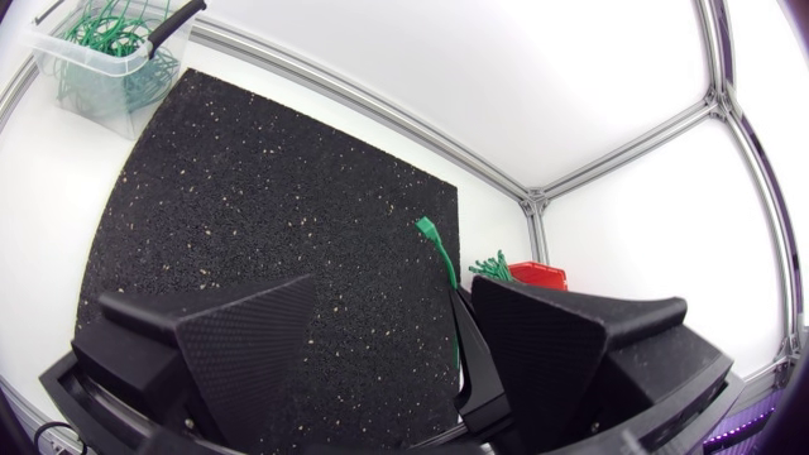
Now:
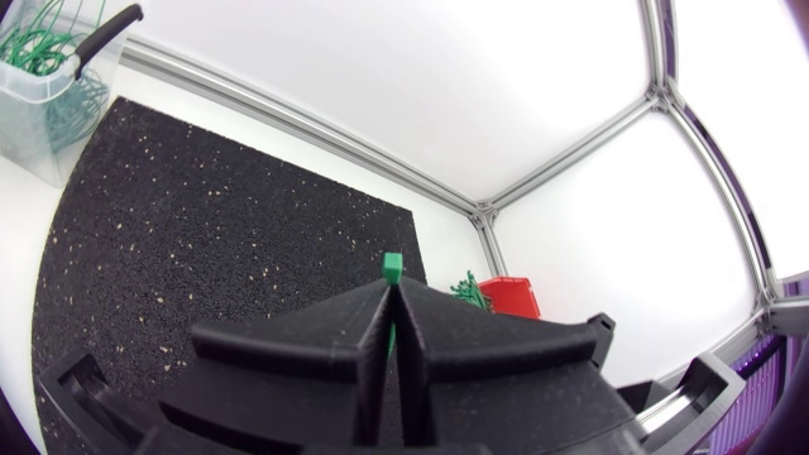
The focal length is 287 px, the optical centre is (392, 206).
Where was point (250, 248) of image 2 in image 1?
[294, 199]
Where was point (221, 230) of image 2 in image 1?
[270, 182]
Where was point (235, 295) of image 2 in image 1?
[273, 236]
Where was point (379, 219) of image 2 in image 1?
[422, 190]
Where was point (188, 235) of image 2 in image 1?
[241, 184]
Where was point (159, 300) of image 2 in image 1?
[207, 232]
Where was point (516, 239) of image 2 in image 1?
[563, 231]
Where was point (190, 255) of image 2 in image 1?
[239, 200]
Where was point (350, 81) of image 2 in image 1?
[402, 60]
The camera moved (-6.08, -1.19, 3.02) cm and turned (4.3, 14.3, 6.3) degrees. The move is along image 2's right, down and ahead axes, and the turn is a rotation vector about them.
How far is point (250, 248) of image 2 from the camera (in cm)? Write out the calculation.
Same point in image 1: (294, 199)
Lens distortion: too large to triangulate
Estimated depth ≈ 31.9 cm
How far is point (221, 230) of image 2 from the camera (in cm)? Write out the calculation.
Same point in image 1: (270, 182)
Lens distortion: too large to triangulate
Estimated depth ≈ 29.9 cm
